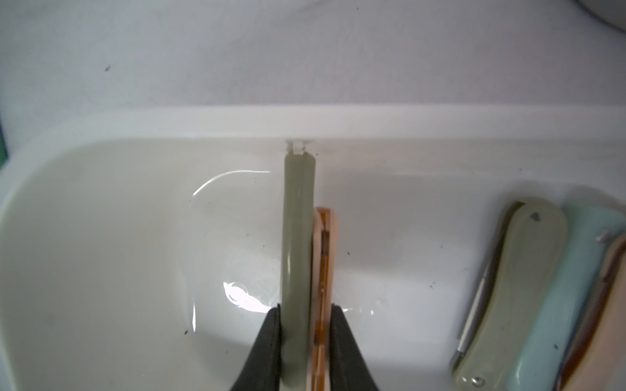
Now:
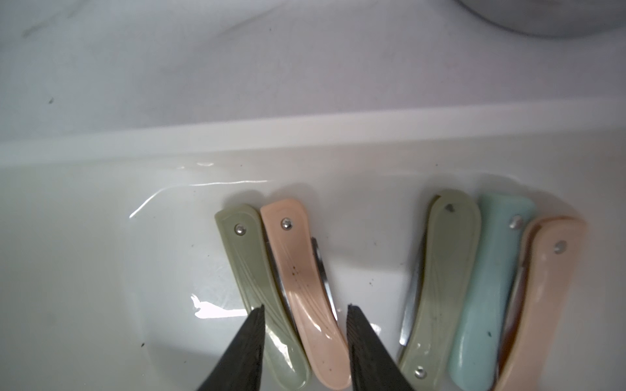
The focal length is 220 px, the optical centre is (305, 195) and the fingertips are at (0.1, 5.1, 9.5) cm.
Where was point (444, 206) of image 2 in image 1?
[529, 214]
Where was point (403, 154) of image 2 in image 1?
[485, 156]
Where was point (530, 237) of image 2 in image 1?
[619, 252]
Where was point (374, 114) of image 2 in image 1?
[459, 111]
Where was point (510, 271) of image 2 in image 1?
[588, 285]
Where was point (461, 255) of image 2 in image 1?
[540, 265]
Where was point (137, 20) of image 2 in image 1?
out of view
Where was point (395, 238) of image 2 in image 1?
[464, 243]
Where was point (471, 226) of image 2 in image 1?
[556, 237]
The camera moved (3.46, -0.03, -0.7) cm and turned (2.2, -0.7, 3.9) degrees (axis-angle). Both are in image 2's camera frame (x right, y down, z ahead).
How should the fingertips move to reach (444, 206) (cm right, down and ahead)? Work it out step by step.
Same point in image 1: (529, 214)
Lens distortion: small
Without the rotation = (529, 214) rotated by (-2.2, 0.7, -3.9) degrees = (536, 207)
Disparity in x = 536 - 444 = 92 px
Pixels from centre = 536 - 305 = 231 px
Depth = (focal length * move right - pixels from centre * move ahead) / disparity = (220 * 3.46 - 231 * (-0.7)) / 92 = (761.2 - (-161.7)) / 92 = 922.9 / 92 = 10.0 cm
Right of the camera = (x - centre x) * depth / focal length = (444 - 305) * 10.0 / 220 = 6.3 cm
Down from the camera = (y - centre y) * depth / focal length = (206 - 195) * 10.0 / 220 = 0.5 cm
From the fingertips = (right, down, depth) - fingertips = (6.3, 0.5, 10.0) - (0.1, 5.1, 9.5) = (6.2, -4.6, 0.5) cm
Between the fingers? no
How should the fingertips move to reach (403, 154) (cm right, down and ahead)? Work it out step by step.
Same point in image 1: (485, 156)
Lens distortion: small
Without the rotation = (485, 156) rotated by (-2.2, 0.7, -3.9) degrees = (485, 152)
Disparity in x = 485 - 403 = 82 px
Pixels from centre = 485 - 305 = 180 px
Depth = (focal length * move right - pixels from centre * move ahead) / disparity = (220 * 3.46 - 180 * (-0.7)) / 82 = (761.2 - (-126)) / 82 = 887.2 / 82 = 10.8 cm
Right of the camera = (x - centre x) * depth / focal length = (403 - 305) * 10.8 / 220 = 4.8 cm
Down from the camera = (y - centre y) * depth / focal length = (154 - 195) * 10.8 / 220 = -2.0 cm
From the fingertips = (right, down, depth) - fingertips = (4.8, -2.0, 10.8) - (0.1, 5.1, 9.5) = (4.7, -7.1, 1.3) cm
Between the fingers? no
